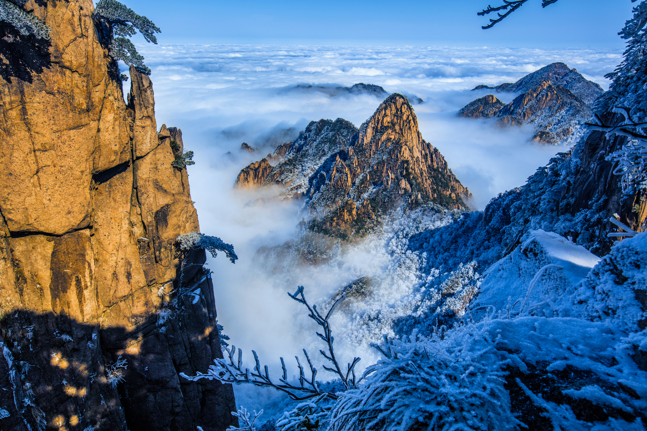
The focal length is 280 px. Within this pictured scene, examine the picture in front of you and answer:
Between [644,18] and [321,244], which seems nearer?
[644,18]

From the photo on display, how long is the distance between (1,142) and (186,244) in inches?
258

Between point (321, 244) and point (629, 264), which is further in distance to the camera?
point (321, 244)

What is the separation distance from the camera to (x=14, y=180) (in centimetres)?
784

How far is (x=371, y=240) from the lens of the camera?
2295 inches

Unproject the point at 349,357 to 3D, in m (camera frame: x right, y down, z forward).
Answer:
(3.58, 19.41, 38.09)

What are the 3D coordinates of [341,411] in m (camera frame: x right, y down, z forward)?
(0.14, 1.52, 2.14)

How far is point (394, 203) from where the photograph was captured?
60.5m

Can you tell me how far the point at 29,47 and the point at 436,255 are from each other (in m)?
46.3

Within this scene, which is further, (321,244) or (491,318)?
(321,244)

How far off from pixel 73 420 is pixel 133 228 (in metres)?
6.69

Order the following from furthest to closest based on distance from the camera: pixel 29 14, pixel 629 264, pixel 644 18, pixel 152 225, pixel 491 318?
pixel 152 225 > pixel 29 14 > pixel 644 18 > pixel 491 318 > pixel 629 264

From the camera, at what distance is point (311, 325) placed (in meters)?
50.4

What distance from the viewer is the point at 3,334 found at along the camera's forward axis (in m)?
8.26

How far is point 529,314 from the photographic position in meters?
2.77

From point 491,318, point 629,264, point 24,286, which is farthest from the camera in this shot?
point 24,286

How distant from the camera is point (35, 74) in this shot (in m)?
7.65

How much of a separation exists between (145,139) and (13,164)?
13.9ft

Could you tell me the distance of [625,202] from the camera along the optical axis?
29.4 ft

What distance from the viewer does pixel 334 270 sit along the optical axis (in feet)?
189

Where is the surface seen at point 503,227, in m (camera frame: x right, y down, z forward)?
(16.66, 1.14, 25.67)

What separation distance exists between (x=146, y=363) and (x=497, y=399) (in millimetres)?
14047

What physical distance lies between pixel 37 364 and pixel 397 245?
51.3m
